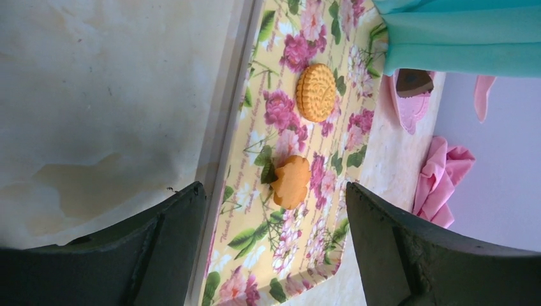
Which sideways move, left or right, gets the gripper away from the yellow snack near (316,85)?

Left

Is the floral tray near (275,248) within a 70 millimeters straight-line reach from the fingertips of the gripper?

No

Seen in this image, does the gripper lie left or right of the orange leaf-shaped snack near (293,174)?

Left

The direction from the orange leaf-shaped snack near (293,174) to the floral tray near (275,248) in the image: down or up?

Down

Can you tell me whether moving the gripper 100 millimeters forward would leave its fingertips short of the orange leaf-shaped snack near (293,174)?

No

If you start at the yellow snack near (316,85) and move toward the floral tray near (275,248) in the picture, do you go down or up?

Down

